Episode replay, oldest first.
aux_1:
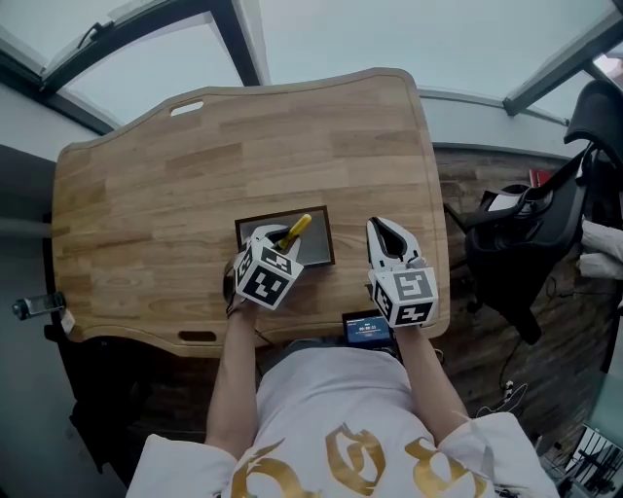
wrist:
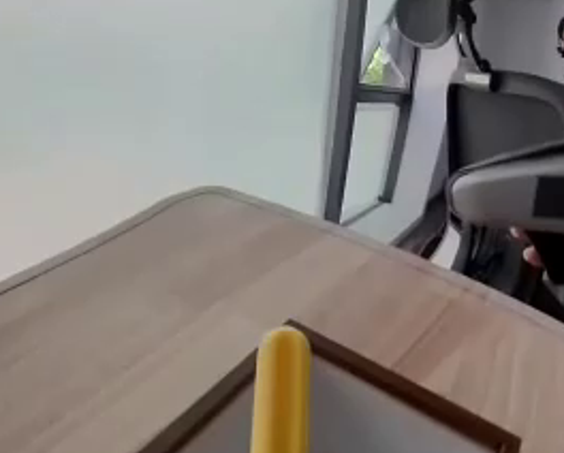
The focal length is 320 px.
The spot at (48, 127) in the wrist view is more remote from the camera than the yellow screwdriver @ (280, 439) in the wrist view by 591 millimeters.
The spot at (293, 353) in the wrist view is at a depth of 106 millimeters.
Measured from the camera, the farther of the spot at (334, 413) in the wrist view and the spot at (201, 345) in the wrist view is the spot at (201, 345) in the wrist view.
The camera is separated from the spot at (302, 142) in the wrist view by 1535 millimeters.
